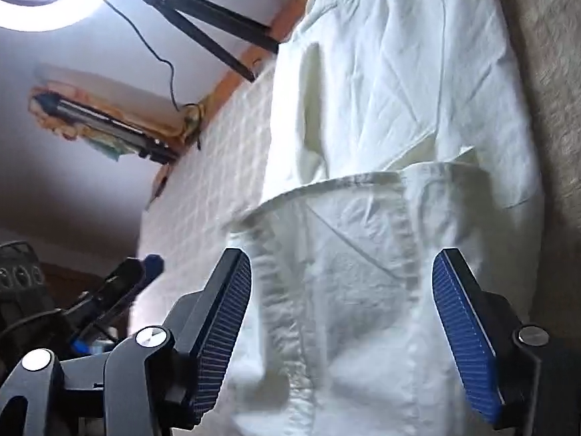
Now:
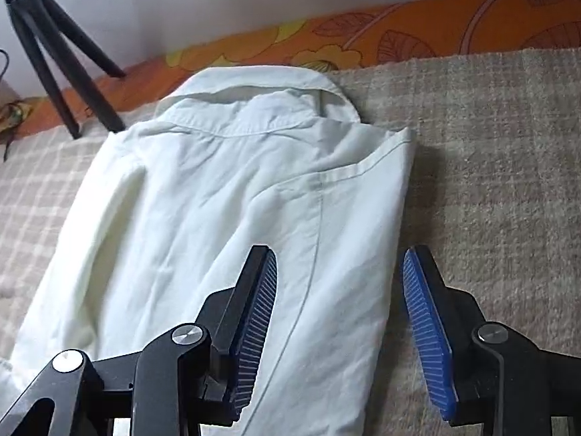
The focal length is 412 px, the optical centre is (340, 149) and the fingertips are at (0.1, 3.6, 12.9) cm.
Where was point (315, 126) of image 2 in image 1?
out of view
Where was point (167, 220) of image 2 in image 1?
[346, 50]
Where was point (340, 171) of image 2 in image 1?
out of view
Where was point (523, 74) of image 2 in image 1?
out of view
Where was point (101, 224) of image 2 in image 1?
[300, 89]
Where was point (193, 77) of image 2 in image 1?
out of view
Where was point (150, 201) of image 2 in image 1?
[329, 53]
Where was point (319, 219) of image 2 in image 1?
out of view
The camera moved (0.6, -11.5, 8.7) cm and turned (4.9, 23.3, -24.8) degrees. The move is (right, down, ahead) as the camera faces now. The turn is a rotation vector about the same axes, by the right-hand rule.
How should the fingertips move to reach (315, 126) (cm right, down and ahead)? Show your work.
Match in image 1: out of view, so can't triangulate
Depth ≈ 23.2 cm
Right of the camera = (x − centre x) × depth ÷ focal length = (315 − 340) × 23.2 ÷ 412 = -1.4 cm
Down from the camera = (y − centre y) × depth ÷ focal length = (126 − 149) × 23.2 ÷ 412 = -1.3 cm
From the fingertips = (right, down, depth) − fingertips = (-1.4, -1.3, 23.2) − (0.1, 3.6, 12.9) = (-1.5, -4.9, 10.3) cm
Between the fingers? no
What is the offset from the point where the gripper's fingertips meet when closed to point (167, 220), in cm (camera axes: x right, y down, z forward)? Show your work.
Match in image 1: (346, 50)
Lens distortion: significant, but it mostly cancels in the depth
Corrected for the turn = (346, 50) rotated by (-4.9, -23.3, 24.8) degrees = (214, 56)
Shift in y = 56 − 220 = -164 px
Pixels from centre = 56 − 149 = -93 px
Depth = (focal length × move down − pixels from centre × move ahead) ÷ shift = (412 × (-11.5) − (-93) × 8.7) ÷ (-164) = (-4738 − (-809.1)) ÷ (-164) = -3928.9 ÷ (-164) = 24.0 cm
Right of the camera ≈ -10.9 cm
Down from the camera ≈ 4.4 cm
From the fingertips = (right, down, depth) − fingertips = (-10.9, 4.4, 24.0) − (0.1, 3.6, 12.9) = (-11.0, 0.8, 11.1) cm
Between the fingers? no
